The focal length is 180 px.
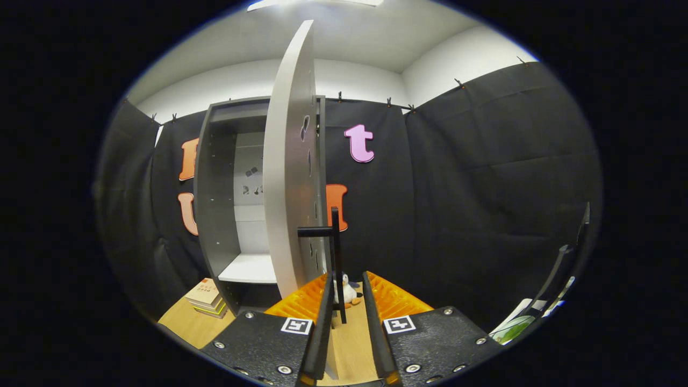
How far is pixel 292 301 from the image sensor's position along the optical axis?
9.3 cm

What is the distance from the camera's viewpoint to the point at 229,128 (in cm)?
50.2

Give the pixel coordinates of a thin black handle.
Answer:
(336, 252)

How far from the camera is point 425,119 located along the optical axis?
1020mm

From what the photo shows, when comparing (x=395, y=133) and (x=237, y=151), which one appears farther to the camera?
(x=395, y=133)

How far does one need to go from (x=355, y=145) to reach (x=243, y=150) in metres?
0.693

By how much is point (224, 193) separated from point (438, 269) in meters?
1.296

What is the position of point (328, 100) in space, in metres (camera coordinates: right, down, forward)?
(-0.139, -0.805, 1.042)

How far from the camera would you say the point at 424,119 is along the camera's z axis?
1033 millimetres

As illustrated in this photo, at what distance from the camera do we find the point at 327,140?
1055 millimetres

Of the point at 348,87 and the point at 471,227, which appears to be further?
the point at 348,87

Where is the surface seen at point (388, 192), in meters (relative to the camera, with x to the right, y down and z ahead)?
(0.268, -0.060, 1.149)

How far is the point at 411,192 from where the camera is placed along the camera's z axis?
1.189 m

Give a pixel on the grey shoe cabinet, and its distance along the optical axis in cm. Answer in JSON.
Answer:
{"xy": [215, 188], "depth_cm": 45.2}

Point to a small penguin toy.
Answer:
(348,293)

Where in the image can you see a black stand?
(564,269)

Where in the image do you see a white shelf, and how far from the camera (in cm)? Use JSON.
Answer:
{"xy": [250, 269], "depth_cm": 46.8}

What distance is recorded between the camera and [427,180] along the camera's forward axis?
3.593ft

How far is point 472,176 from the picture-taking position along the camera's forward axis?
31.28 inches

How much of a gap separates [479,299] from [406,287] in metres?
0.638

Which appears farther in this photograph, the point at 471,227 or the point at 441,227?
the point at 441,227

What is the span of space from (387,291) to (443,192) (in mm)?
1051
